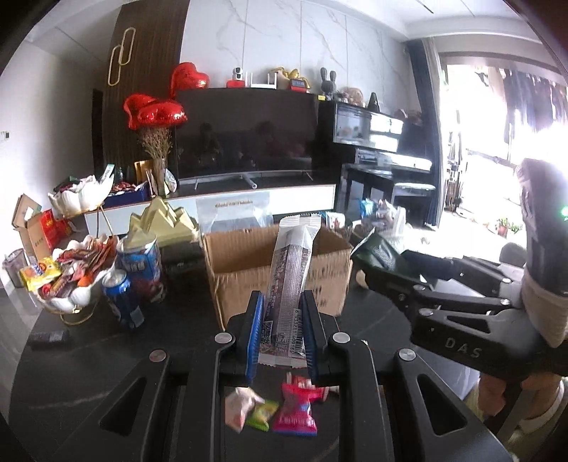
Input: Check if the long grey-and-white snack packet at pixel (289, 281) is closer to camera than the TV at pixel (245, 131). (yes/no)
Output: yes
Input: Between the point at (192, 361) and the point at (251, 143), which is further from where the shot was taken?
Output: point at (251, 143)
Input: What's the depth of the open cardboard box at pixel (249, 248) in this frame? Answer in mm. Digits only.
Output: 426
